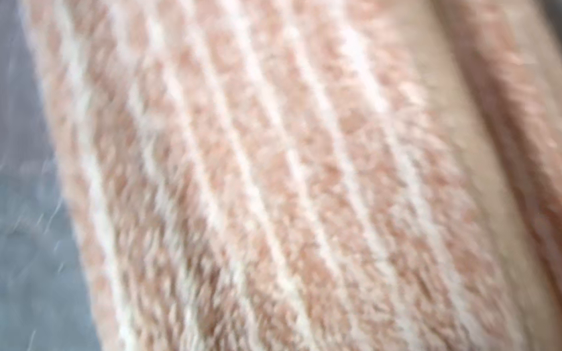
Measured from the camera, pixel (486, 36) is eight centimetres away.
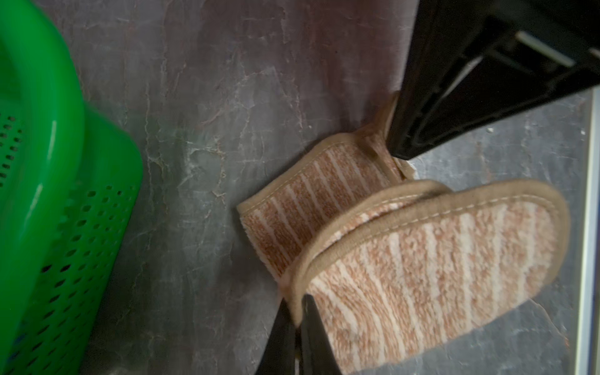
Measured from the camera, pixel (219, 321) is sixteen centimetres away.
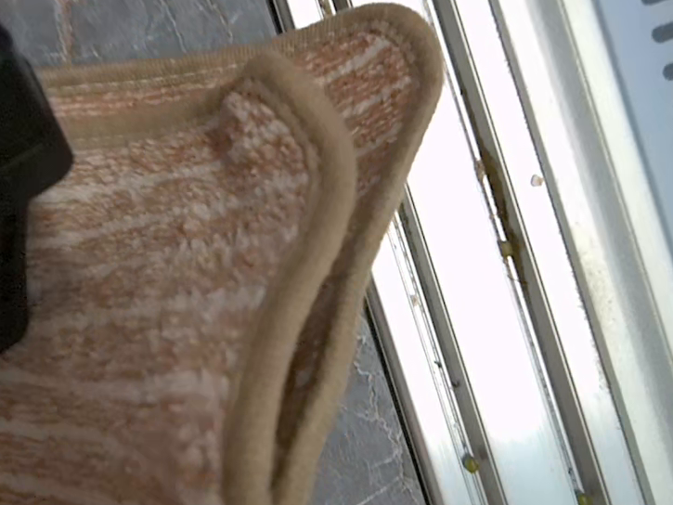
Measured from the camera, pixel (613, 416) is twenty centimetres away.
